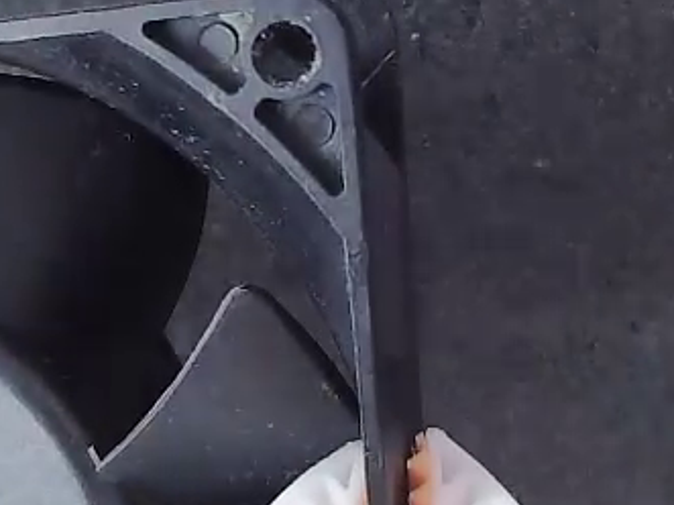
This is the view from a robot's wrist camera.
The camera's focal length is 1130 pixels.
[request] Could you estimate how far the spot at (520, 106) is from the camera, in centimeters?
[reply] The camera is 17.1 cm from the spot at (520, 106).
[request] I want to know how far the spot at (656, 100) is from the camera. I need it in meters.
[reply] I'd say 0.168 m.
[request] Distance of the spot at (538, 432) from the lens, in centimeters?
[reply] Maybe 18.5 cm.
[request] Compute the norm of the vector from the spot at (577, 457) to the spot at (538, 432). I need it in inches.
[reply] Around 0.3 in.
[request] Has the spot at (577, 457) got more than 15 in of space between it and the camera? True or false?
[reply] false
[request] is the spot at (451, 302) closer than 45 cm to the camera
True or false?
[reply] true
